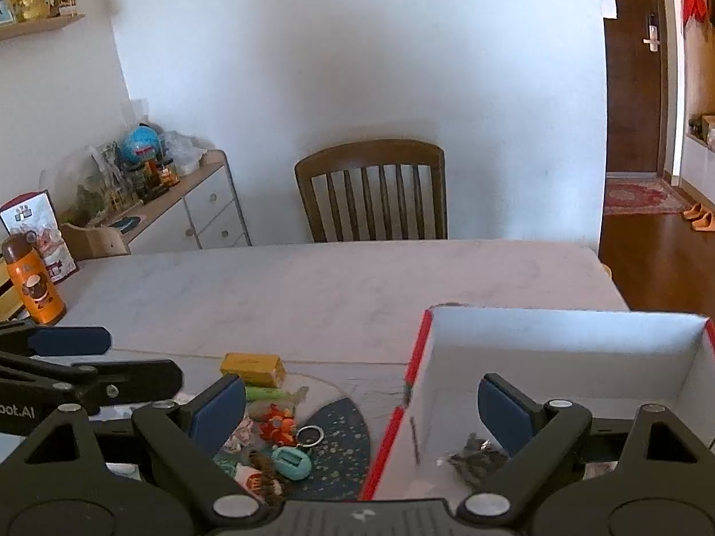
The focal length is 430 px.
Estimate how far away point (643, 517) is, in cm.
4.5
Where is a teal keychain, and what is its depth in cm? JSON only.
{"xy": [291, 462], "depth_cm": 37.2}
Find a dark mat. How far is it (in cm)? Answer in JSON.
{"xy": [344, 438], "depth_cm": 40.5}
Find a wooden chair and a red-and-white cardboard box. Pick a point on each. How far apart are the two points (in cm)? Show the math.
Wooden chair: pixel (365, 193), depth: about 131.0 cm
Red-and-white cardboard box: pixel (568, 349), depth: about 36.5 cm
Gap in the image plane: about 37.3 cm
Depth gap = 131.0 - 36.5 = 94.5 cm
Distance = sqrt(gap in the image plane^2 + depth gap^2) = sqrt(37.3^2 + 94.5^2) = 101.6 cm
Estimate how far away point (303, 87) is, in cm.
124.9
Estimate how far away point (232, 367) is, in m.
0.477
